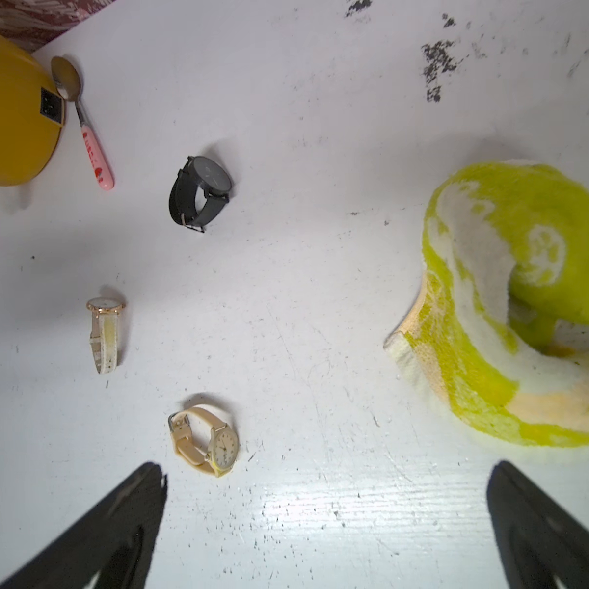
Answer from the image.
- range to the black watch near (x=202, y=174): 29.4 centimetres.
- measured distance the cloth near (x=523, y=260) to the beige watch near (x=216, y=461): 27.2 centimetres.
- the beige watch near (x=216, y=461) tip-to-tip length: 7.6 centimetres.
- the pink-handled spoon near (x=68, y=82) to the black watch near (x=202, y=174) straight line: 26.0 centimetres.
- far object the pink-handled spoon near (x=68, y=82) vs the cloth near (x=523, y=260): The pink-handled spoon.
